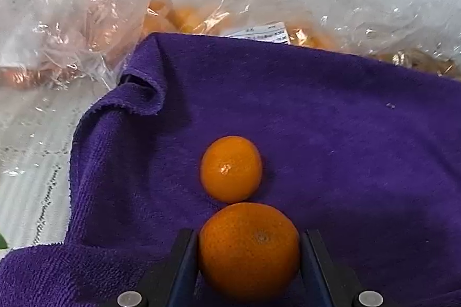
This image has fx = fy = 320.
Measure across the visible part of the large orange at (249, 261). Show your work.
Physical span ~ 3.7 cm
Edge pixels: (249, 202), (249, 301)
Apparent span = 301 - 202 = 99 px
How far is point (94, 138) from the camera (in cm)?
14.5
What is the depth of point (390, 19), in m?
0.274
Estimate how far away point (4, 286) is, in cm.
8.9
